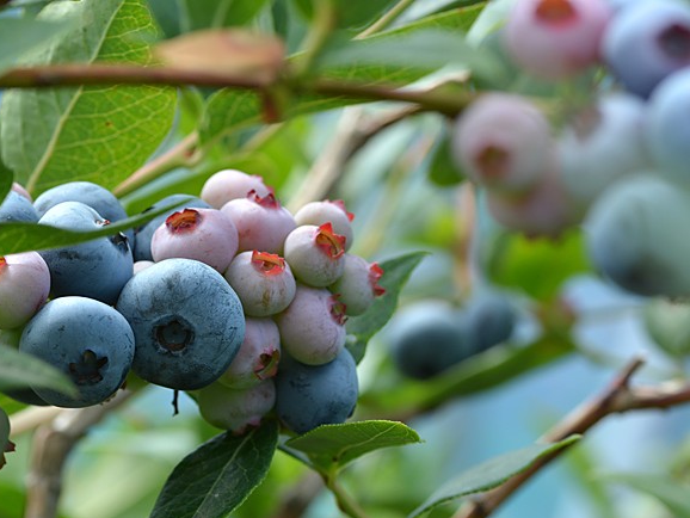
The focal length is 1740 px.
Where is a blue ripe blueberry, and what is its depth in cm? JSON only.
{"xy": [182, 324], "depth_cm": 21.2}
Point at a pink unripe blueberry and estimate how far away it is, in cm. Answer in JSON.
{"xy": [501, 142], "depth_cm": 19.5}
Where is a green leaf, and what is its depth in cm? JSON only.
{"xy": [18, 240], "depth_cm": 19.5}
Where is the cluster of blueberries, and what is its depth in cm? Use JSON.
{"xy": [179, 302], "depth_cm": 21.0}
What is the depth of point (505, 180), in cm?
19.8
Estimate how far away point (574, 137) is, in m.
0.195
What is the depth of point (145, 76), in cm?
17.7
